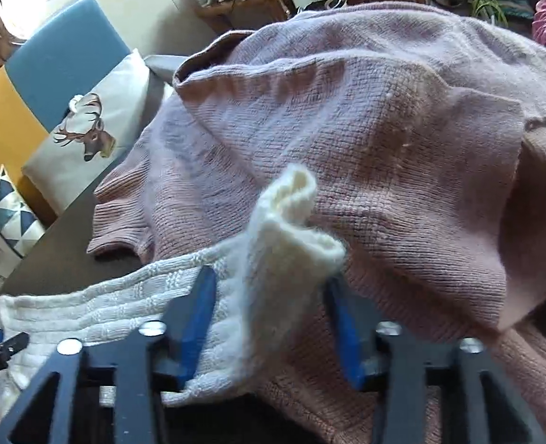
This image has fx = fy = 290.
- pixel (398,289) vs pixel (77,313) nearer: Pixel (398,289).
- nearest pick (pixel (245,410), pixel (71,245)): Pixel (245,410).
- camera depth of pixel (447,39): 133 millimetres.
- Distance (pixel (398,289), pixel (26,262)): 524 millimetres.
